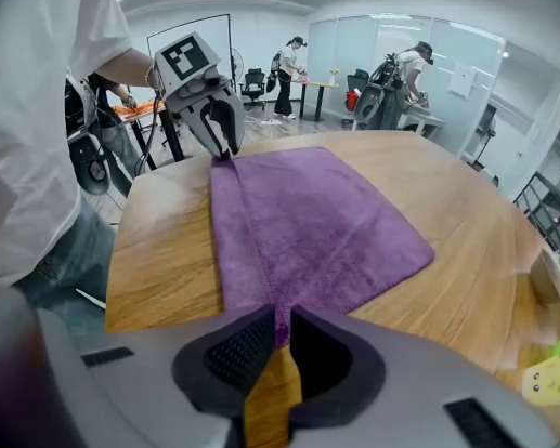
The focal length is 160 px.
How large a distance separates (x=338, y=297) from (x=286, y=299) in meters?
0.045

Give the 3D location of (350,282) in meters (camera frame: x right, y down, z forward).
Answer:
(0.065, 0.055, 0.137)

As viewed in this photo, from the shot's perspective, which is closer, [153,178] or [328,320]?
[328,320]

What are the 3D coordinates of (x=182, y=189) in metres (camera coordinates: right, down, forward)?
(-0.155, -0.054, 0.236)

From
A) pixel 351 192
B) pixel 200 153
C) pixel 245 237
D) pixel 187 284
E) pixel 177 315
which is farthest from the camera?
pixel 200 153

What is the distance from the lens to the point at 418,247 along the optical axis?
0.525 ft

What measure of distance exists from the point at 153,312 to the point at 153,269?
0.046 metres

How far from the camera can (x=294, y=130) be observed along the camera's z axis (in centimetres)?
263.7

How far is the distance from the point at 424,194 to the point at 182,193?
41.4 centimetres

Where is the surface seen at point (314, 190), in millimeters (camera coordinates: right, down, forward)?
(49, -48, 227)

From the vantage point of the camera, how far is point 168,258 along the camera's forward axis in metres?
0.156

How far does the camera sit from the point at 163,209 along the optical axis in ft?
0.679

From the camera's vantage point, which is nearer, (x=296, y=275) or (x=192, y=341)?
(x=192, y=341)

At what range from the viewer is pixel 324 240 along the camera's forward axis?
0.555ft

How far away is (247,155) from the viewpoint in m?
0.302

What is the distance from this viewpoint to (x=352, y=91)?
2.416 meters

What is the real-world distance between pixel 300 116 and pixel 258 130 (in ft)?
4.082

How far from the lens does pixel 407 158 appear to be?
1.088 ft

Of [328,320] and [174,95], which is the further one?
[174,95]

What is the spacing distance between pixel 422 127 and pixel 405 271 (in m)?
2.177

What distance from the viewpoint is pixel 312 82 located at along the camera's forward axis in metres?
2.584

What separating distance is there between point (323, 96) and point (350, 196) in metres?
4.653

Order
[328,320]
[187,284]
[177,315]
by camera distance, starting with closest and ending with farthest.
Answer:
[328,320], [177,315], [187,284]
